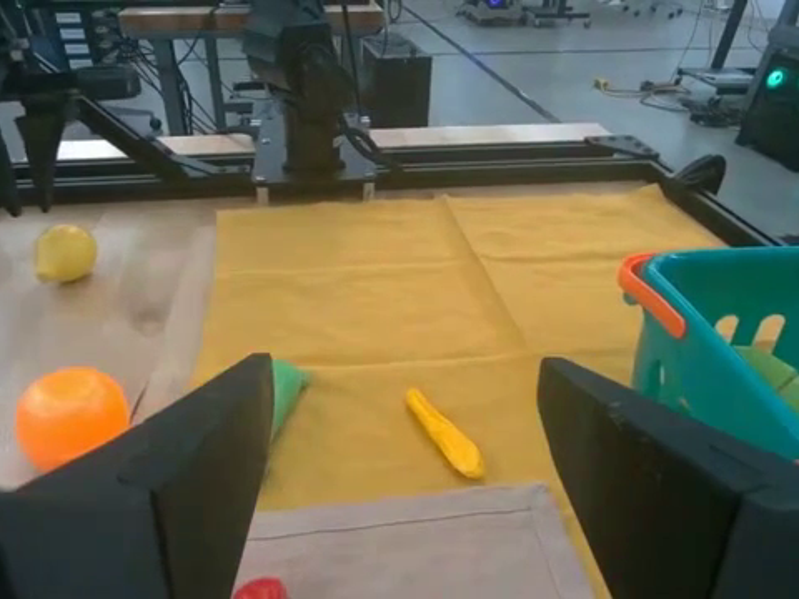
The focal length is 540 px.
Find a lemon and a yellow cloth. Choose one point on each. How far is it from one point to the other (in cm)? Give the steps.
Lemon: pixel (65, 250), depth ≈ 40.4 cm
Yellow cloth: pixel (401, 293), depth ≈ 41.1 cm
Gap in the image plane ≈ 25.4 cm
Depth gap = 41.1 − 40.4 = 0.7 cm
Distance = √(gap in the image plane² + depth gap²) = √(25.4² + 0.7²) = 25.4 cm
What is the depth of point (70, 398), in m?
0.27
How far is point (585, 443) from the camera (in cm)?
9.0
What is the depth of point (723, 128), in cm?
312.7
